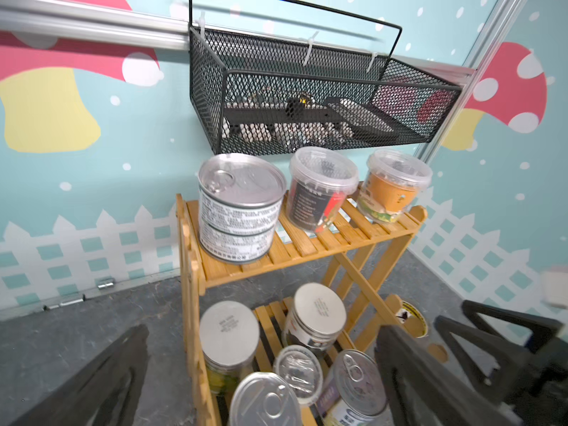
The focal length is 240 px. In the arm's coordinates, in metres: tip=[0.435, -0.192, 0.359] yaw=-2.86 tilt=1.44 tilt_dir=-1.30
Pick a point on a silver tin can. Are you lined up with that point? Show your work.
Silver tin can: at (242, 185)
Spot straight below the gripper: below the picture
Error right in the picture ≈ -0.013 m
Error up in the picture ≈ 0.116 m
Picture right, in the arm's axes = (cos(yaw), sin(yaw)) = (cos(-2.86), sin(-2.86)) = (-0.961, -0.278)
Picture up, in the arm's axes = (-sin(yaw), cos(yaw)) = (0.278, -0.961)
Move = error right × picture right + error up × picture up = -0.013 × (-0.961, -0.278) + 0.116 × (0.278, -0.961) = (0.045, -0.108) m
Target = tip + move = (0.435, -0.192) + (0.045, -0.108) = (0.480, -0.300) m
Length of the move = √(0.045² + (-0.108)²) = 0.117 m
Lined up (within 0.02 m)? 0.117 ≥ 0.02, so no
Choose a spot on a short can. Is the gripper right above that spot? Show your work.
Short can: at (316, 317)
Spot straight below the gripper: below the picture
Error right in the picture ≈ 0.116 m
Error up in the picture ≈ 0.160 m
Picture right, in the arm's axes = (cos(yaw), sin(yaw)) = (cos(-2.86), sin(-2.86)) = (-0.961, -0.278)
Picture up, in the arm's axes = (-sin(yaw), cos(yaw)) = (0.278, -0.961)
Move = error right × picture right + error up × picture up = 0.116 × (-0.961, -0.278) + 0.160 × (0.278, -0.961) = (-0.067, -0.186) m
Target = tip + move = (0.435, -0.192) + (-0.067, -0.186) = (0.368, -0.378) m
Length of the move = √((-0.067)² + (-0.186)²) = 0.198 m
Lined up (within 0.02 m)? 0.198 ≥ 0.02, so no
